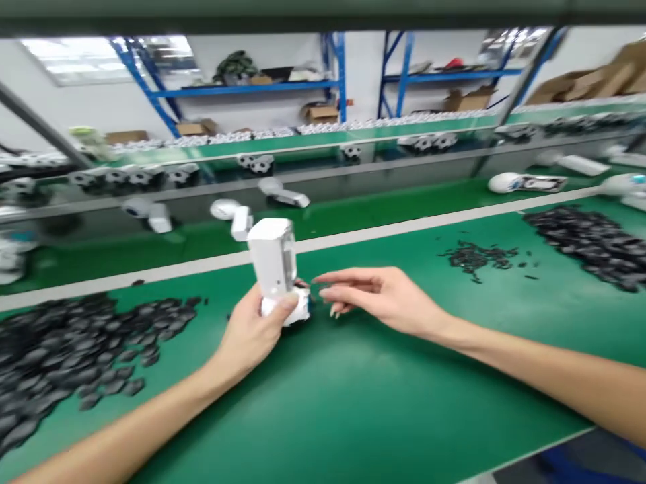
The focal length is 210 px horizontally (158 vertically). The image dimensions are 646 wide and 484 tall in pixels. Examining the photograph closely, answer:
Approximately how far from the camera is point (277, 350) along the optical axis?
264 mm

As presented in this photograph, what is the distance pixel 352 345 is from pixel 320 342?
40 mm

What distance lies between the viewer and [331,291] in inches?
8.86

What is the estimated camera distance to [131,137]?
7.050 feet

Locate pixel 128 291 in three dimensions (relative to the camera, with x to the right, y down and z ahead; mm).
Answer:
(-315, 106, 359)

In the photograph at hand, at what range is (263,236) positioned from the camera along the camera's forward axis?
6.51 inches

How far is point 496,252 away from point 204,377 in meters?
0.462

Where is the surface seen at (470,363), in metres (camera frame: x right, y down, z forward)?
(0.158, 0.172, 0.219)

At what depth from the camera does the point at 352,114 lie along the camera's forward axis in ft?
8.235

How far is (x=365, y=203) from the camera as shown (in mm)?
535

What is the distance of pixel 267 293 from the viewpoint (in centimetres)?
20.8

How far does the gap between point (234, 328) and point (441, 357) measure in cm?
22.8

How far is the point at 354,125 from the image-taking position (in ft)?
6.998

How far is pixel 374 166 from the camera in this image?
85.6 cm

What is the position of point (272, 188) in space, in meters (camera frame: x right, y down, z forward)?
(-0.128, -0.183, 0.539)
